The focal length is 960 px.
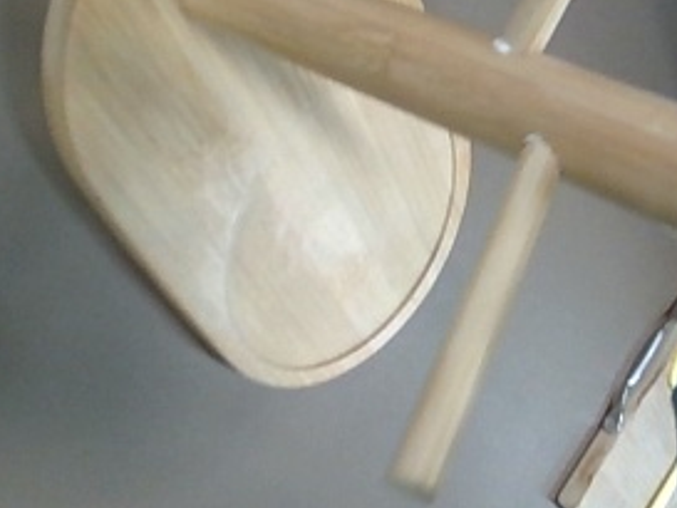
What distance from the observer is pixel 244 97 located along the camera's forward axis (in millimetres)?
311

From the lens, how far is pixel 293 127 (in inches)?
13.03

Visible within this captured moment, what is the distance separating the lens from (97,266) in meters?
0.31

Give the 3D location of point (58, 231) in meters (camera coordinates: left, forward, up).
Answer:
(0.079, 0.292, 0.006)

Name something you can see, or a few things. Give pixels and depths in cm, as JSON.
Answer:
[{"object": "rack", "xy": [251, 152], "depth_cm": 32.3}]

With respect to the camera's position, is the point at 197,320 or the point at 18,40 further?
the point at 197,320

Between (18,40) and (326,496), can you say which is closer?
(18,40)

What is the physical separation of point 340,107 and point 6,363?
0.14m

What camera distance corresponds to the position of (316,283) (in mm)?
371

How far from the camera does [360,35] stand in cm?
23.2

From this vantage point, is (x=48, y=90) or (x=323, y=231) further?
(x=323, y=231)

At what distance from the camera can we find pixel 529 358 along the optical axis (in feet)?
1.79

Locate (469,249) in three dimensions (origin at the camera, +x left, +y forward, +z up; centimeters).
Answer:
(-6.2, 44.9, 0.2)

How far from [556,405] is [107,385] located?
0.35m

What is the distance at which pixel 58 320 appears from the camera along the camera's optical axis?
0.30 meters

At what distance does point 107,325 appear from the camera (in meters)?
0.32

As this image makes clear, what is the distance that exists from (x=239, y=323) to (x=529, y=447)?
0.31 m
